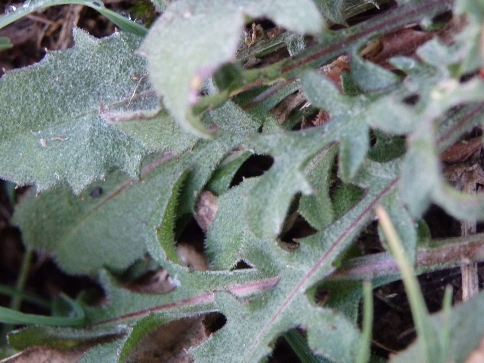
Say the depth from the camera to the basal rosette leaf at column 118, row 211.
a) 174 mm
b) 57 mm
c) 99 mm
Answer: a
